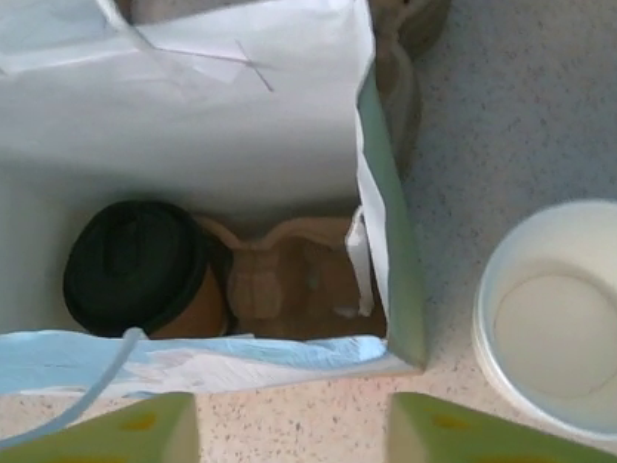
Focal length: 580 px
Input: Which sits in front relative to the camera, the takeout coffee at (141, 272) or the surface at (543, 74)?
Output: takeout coffee at (141, 272)
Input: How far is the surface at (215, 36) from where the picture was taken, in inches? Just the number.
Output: 7.6
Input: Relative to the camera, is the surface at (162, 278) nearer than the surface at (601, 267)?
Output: no
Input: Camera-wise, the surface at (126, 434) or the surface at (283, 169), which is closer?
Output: surface at (126, 434)
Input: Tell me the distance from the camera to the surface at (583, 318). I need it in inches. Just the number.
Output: 11.8
